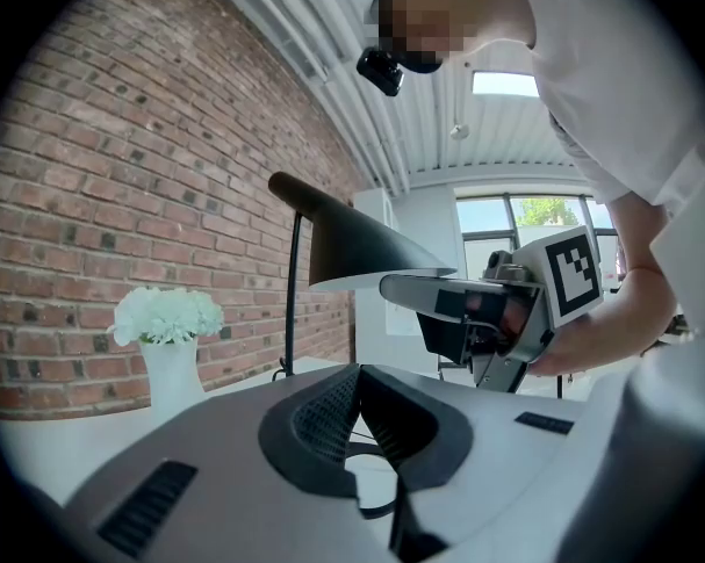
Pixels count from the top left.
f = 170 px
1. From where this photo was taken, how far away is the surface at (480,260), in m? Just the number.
2.27
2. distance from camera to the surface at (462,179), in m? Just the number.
2.09
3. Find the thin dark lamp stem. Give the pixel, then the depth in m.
(292,291), 0.24 meters
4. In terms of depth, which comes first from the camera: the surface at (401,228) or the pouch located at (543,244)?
no pouch visible
